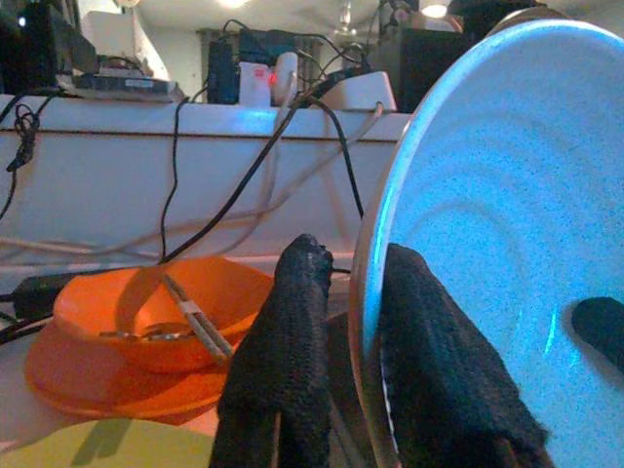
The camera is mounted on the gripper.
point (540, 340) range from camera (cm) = 15.3
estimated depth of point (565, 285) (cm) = 15.5
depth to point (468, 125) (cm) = 13.1
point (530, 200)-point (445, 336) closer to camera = point (445, 336)
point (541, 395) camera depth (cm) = 14.6
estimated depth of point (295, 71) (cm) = 49.4
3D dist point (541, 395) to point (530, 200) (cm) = 7.4
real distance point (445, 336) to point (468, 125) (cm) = 9.1
